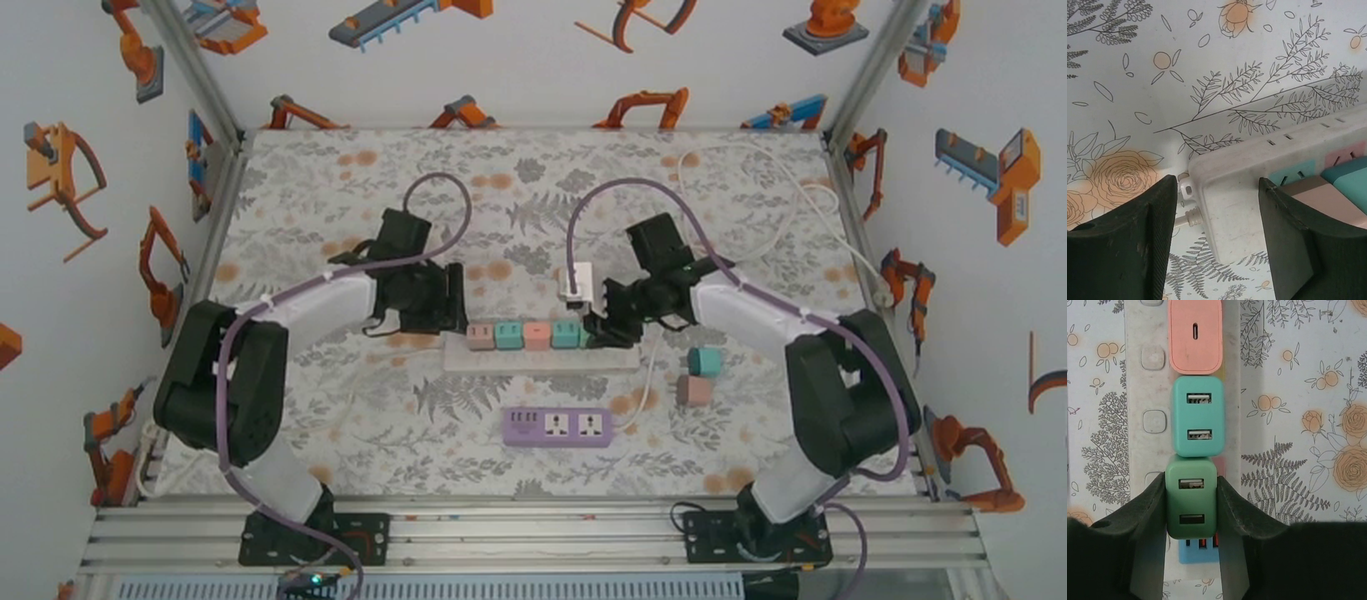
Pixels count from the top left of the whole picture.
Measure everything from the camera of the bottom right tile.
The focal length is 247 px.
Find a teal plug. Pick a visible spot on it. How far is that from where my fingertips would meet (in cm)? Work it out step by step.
Where the fingertips would meet: at (1192, 480), depth ≈ 14.9 cm
Teal plug: at (1198, 415), depth ≈ 12.2 cm
Ahead = object depth − fingertip depth = 12.2 − 14.9 = -2.7 cm
Right of the fingertips ≈ 0.3 cm
Down from the fingertips ≈ -3.6 cm
Total distance = √(ahead² + right² + down²) = √((-2.7)² + 0.3² + (-3.6)²) = 4.5 cm
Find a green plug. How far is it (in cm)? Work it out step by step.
Location: (1190, 481)
Opposite edges: (1191, 458), (1191, 538)
Size in pixels = 538 − 458 = 80 px
Physical size ≈ 4.0 cm
Depth = focal length × physical size / size in pixels = 247 × 4.0 / 80 = 12.3 cm
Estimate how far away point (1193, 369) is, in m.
0.12
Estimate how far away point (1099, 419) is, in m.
0.19
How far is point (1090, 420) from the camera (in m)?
0.19
